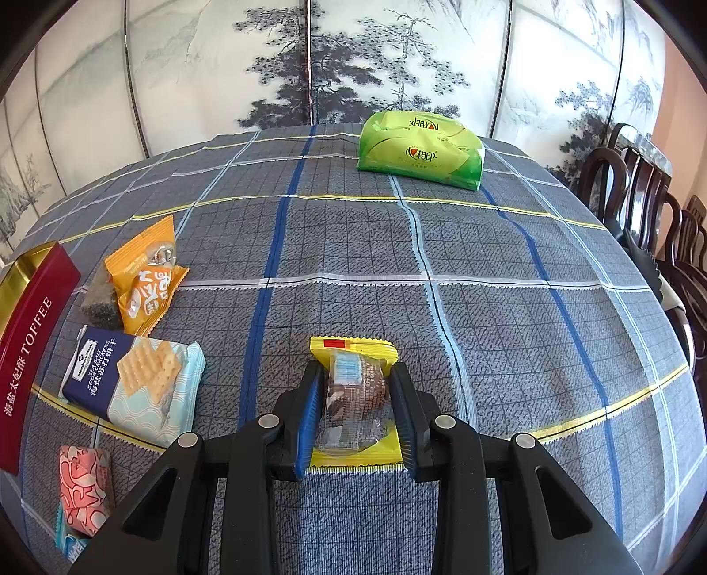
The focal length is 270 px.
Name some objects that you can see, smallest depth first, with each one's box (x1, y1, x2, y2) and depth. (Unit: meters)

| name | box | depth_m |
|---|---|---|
| orange snack packet | [105, 215, 189, 337] | 0.134 |
| green tissue pack | [357, 110, 485, 191] | 0.238 |

